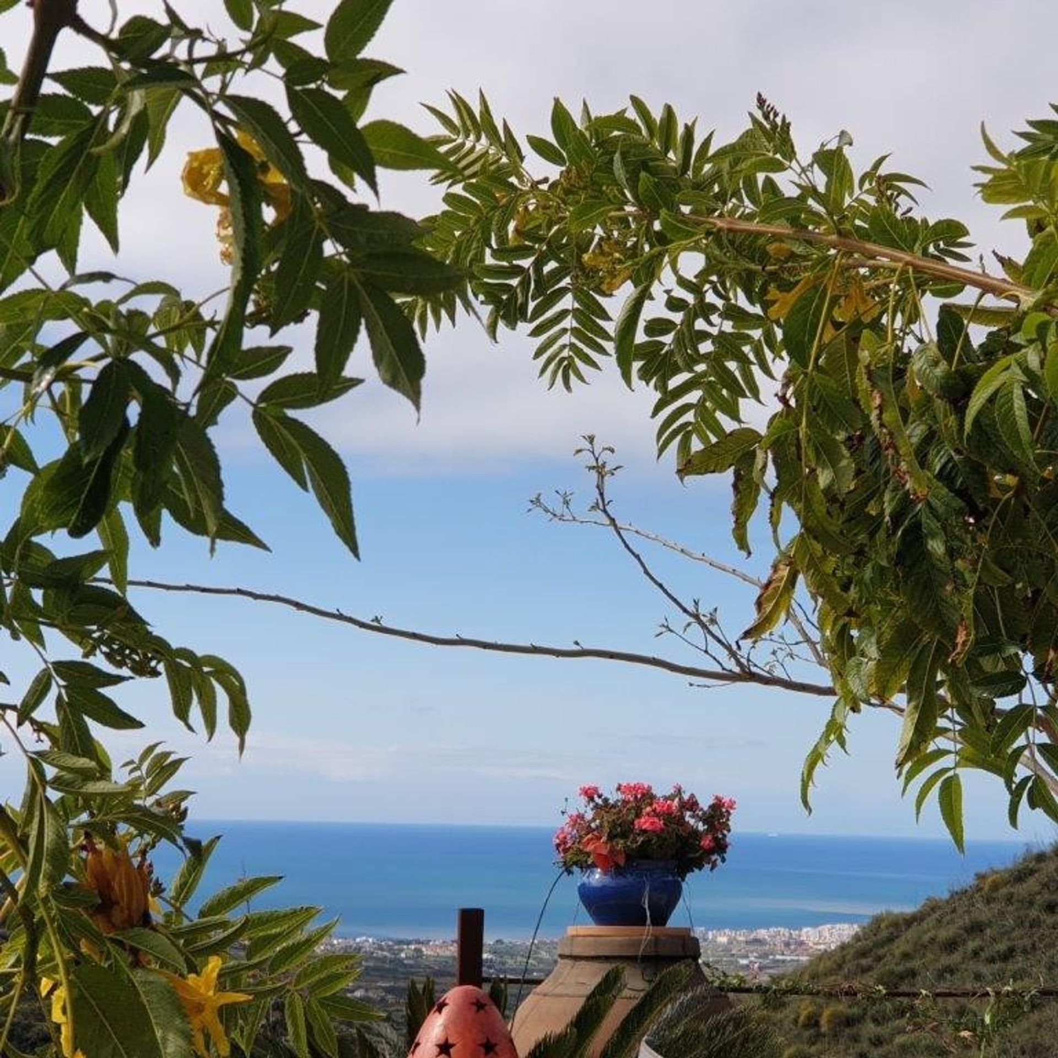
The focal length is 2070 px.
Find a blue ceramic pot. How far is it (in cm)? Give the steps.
Pixel: (632, 893)
Opposite edges: (581, 899), (683, 888)
Size in the image = sqrt((683 - 581)**2 + (899 - 888)**2) = 103 px
Actual size ~ 23.2 cm
Distance from the camera = focal length * actual size / size in the image = 2070 * 23.2 / 103 = 466.3 cm
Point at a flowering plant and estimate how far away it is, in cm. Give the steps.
Pixel: (646, 830)
Opposite edges: (556, 832), (730, 827)
Size in the image = sqrt((730 - 556)**2 + (832 - 827)**2) = 174 px
Actual size ~ 40.8 cm
Distance from the camera = focal length * actual size / size in the image = 2070 * 40.8 / 174 = 485.4 cm
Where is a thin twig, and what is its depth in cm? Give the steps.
Pixel: (488, 647)
Opposite edges: (96, 578), (832, 694)
Size in the image = sqrt((832 - 96)**2 + (694 - 578)**2) = 745 px
Actual size ~ 112.8 cm
Distance from the camera = focal length * actual size / size in the image = 2070 * 112.8 / 745 = 313.4 cm
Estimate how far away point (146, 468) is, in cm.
196.9
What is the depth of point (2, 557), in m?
2.096
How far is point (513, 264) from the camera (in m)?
2.741
